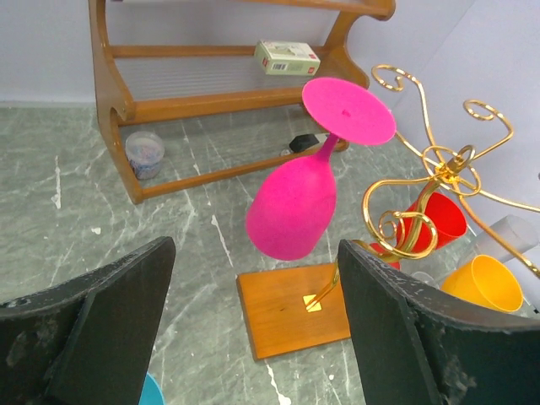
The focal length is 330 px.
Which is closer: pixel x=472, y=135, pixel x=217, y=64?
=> pixel x=217, y=64
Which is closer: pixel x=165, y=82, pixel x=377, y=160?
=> pixel x=165, y=82
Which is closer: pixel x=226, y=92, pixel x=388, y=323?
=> pixel x=388, y=323
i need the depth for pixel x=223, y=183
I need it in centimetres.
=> 61.0
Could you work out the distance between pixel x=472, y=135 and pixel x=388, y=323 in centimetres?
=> 87.7
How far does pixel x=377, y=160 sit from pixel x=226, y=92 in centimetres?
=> 44.9
